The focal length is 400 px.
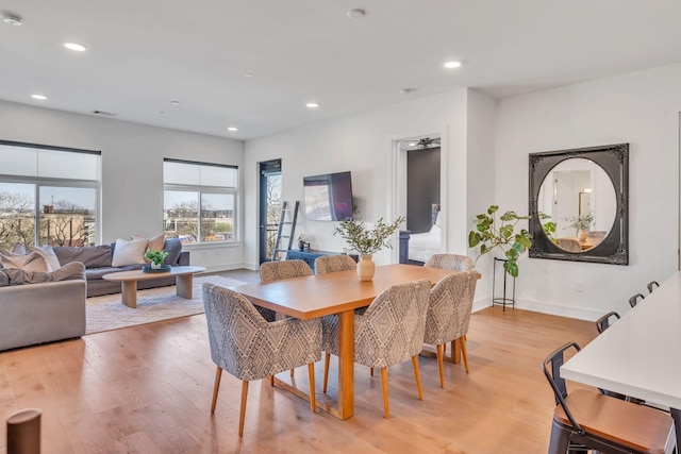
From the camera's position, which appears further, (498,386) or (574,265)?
(574,265)

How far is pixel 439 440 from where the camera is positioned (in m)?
2.23

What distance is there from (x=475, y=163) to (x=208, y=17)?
3.43m

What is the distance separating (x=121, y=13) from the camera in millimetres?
3131

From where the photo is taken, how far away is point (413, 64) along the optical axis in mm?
4152

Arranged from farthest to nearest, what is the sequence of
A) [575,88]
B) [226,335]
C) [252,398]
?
[575,88] > [252,398] > [226,335]

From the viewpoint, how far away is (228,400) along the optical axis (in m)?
2.71

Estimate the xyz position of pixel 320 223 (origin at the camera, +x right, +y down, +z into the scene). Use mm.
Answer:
(-342, -56, 6977)

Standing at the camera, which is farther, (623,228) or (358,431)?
(623,228)

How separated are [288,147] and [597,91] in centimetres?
489

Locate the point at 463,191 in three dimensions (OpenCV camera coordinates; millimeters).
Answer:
(1518, -434, 4953)

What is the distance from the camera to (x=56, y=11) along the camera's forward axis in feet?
10.2

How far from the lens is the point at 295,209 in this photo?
291 inches

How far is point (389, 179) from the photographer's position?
18.7 feet

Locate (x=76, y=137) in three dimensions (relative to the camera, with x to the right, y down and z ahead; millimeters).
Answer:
(-4264, -1441, 6469)

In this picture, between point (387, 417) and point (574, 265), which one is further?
point (574, 265)

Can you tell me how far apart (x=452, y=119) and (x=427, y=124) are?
1.24ft

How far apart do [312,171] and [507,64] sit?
372 centimetres

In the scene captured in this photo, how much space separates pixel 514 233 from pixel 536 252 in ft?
1.22

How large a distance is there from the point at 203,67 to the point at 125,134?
3.51 meters

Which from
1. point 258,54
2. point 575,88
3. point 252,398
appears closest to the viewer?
point 252,398

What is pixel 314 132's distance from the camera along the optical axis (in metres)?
6.99

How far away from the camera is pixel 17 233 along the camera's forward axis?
605 cm
